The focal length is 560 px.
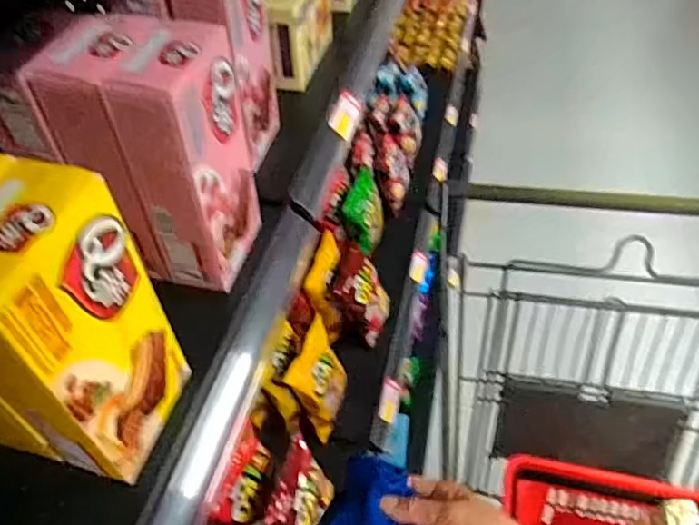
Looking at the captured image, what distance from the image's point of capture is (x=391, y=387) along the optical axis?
3.809 ft

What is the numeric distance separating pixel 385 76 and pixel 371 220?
1.779ft

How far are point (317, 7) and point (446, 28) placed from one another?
126.8 cm

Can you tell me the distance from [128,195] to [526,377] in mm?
633

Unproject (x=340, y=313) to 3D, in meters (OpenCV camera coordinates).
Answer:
(-0.018, 0.110, 1.203)

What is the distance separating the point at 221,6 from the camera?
1.769 ft

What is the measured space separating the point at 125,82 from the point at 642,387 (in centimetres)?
78.5

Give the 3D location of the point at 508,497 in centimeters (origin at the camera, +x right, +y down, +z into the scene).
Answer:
(22.0, 32.4, 77.7)

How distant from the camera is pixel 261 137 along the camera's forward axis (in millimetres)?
694

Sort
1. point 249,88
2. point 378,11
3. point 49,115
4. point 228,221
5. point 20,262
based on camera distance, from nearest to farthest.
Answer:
point 20,262
point 49,115
point 228,221
point 249,88
point 378,11

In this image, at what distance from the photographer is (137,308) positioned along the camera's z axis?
401 mm

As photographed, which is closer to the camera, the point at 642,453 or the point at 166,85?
the point at 166,85

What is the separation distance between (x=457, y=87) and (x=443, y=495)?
1.530 m

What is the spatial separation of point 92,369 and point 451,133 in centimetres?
142.6

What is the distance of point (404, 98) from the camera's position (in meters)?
1.551

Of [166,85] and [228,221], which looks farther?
[228,221]

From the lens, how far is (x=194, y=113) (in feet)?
1.438

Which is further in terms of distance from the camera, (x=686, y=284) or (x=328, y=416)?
(x=328, y=416)

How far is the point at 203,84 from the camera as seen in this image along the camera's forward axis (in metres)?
0.442

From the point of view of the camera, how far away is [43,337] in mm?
316

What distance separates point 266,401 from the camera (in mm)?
1089

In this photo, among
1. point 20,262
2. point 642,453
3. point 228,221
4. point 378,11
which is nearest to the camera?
point 20,262

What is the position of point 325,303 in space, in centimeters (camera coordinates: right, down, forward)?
(-5.0, 8.5, 116.3)
